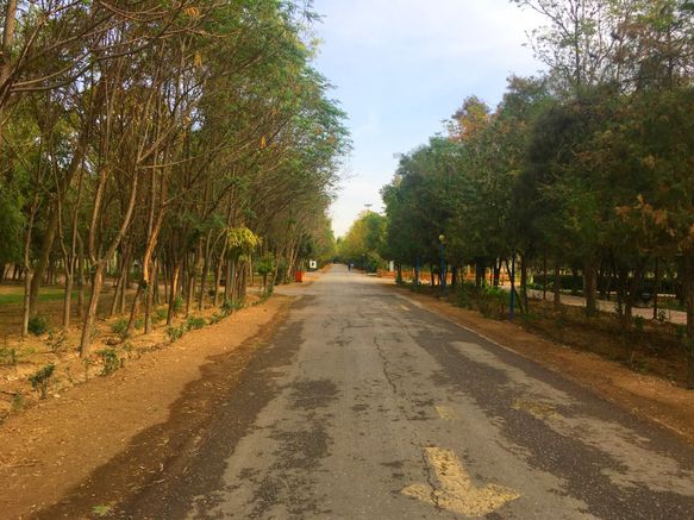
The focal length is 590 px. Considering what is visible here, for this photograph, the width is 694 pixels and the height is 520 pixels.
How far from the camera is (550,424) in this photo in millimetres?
6587

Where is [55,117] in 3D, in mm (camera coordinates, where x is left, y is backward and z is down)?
(6002, -12136, -2940)

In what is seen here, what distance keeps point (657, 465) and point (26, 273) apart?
14218 millimetres

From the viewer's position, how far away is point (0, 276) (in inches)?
1422

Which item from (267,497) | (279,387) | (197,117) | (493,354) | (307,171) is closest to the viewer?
(267,497)

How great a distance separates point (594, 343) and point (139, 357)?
11.1 metres

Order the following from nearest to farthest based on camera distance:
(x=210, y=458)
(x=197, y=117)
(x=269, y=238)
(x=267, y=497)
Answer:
(x=267, y=497) → (x=210, y=458) → (x=197, y=117) → (x=269, y=238)

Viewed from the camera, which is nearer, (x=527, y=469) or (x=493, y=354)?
(x=527, y=469)

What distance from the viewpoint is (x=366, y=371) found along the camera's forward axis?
9843mm

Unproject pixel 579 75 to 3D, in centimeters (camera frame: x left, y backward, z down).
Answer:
(-693, -1756, -551)

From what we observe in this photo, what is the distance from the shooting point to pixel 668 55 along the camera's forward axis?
35.6ft

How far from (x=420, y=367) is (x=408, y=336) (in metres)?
4.75

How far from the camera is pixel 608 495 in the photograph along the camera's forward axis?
4498 millimetres

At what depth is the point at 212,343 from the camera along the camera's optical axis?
13.6 m

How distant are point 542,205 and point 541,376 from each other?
814 centimetres

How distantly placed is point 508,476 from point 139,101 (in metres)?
10.2

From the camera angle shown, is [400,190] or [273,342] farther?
[400,190]

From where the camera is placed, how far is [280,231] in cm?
4036

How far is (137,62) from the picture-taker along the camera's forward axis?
1136cm

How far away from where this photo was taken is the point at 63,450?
5590 mm

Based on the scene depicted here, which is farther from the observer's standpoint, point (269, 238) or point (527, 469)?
point (269, 238)

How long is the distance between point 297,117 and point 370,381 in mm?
10605

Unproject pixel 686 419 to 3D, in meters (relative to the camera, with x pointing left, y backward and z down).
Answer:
(-4.17, -7.22, 1.96)
